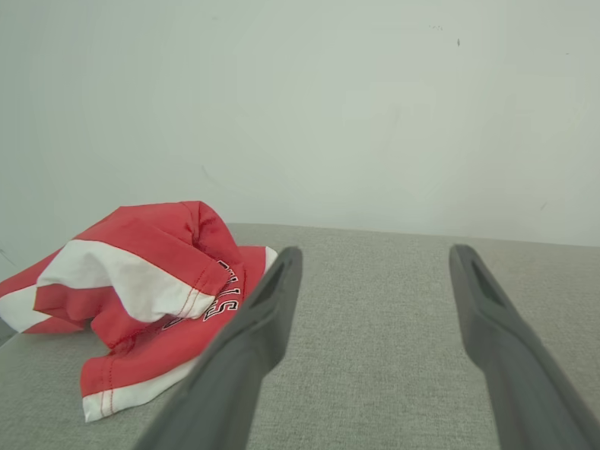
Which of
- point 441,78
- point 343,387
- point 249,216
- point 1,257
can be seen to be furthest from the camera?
point 1,257

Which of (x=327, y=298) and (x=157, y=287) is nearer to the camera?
(x=157, y=287)

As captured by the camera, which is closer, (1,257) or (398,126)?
(398,126)

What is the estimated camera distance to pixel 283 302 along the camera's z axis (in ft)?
0.295

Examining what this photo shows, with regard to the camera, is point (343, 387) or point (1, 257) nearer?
point (343, 387)

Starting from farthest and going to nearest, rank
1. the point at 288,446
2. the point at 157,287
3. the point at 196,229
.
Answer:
the point at 196,229 → the point at 157,287 → the point at 288,446

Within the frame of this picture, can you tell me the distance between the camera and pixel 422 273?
362 millimetres

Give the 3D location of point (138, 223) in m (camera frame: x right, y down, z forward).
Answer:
(-0.116, -0.001, 0.294)

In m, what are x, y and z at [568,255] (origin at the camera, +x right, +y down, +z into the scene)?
(0.323, 0.036, 0.389)

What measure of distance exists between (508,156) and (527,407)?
0.589 m

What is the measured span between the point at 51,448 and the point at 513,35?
2.189 feet

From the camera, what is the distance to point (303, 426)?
222 mm

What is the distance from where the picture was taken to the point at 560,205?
551 millimetres

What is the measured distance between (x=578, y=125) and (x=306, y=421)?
1.921 ft

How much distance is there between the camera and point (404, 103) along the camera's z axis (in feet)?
1.836

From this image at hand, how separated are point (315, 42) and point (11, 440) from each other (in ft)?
1.819

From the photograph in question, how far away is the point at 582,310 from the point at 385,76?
425mm

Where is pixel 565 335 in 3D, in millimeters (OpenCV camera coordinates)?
(215, 90, 259)

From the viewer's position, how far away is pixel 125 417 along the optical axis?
24.5cm

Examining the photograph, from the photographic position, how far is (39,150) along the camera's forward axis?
0.730m

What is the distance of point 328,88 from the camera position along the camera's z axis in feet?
1.903

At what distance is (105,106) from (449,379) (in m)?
0.676

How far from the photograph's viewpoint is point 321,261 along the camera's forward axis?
0.399m
